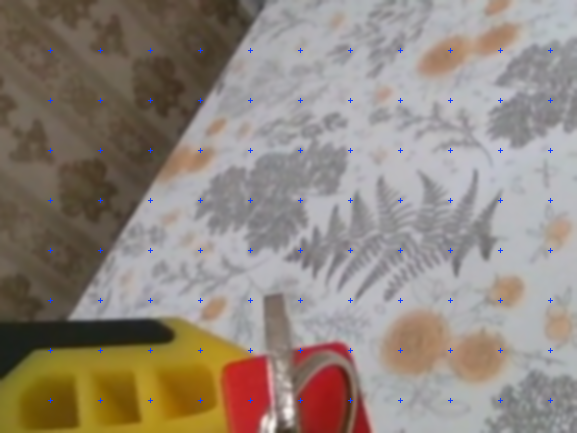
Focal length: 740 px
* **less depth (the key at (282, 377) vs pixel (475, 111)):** The key at (282, 377)
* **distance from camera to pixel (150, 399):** 133 millimeters
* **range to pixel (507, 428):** 353 millimeters
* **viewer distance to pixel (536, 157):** 443 millimeters
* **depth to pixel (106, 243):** 771 millimeters
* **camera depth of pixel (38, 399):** 131 millimeters
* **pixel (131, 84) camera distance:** 783 millimeters
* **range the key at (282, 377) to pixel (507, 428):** 301 millimeters
